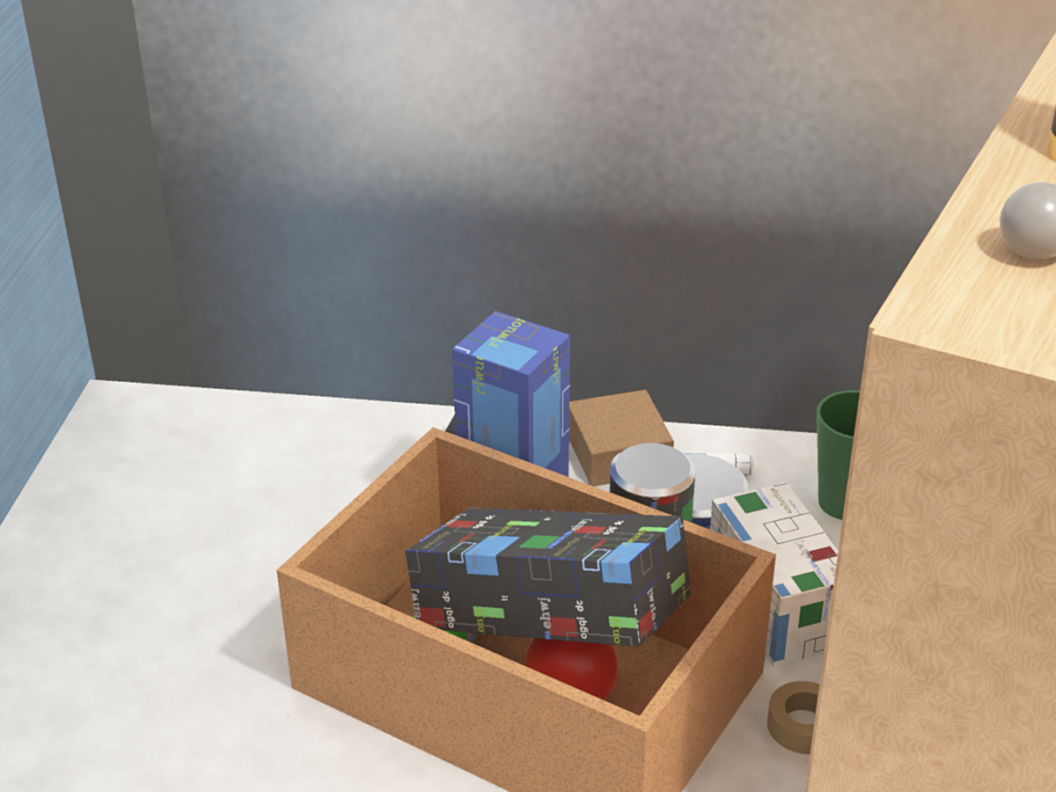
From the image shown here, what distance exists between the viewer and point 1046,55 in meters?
1.136

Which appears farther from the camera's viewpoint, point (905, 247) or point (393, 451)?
point (905, 247)

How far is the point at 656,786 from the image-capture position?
109.4 cm

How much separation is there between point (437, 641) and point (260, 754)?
180 mm

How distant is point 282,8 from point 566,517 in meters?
0.715

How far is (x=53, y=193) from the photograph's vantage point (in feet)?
4.771

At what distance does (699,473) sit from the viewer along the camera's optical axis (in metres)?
1.391

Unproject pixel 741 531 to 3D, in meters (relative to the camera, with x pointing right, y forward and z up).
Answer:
(0.167, 1.271, -0.106)

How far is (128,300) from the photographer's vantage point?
3.192 metres

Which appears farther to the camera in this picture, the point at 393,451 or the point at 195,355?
the point at 195,355

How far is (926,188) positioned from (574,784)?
2.708 feet

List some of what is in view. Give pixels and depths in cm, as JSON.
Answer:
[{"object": "ball", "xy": [1030, 221], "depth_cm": 88.6}]

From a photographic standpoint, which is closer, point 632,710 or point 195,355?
point 632,710

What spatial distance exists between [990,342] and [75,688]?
2.455 feet

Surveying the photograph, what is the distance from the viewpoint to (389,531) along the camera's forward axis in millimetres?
1274

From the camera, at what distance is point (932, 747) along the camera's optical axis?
988 mm

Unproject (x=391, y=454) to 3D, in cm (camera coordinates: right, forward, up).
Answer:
(-12.4, 147.2, -5.3)

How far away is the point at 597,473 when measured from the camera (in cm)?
142.4
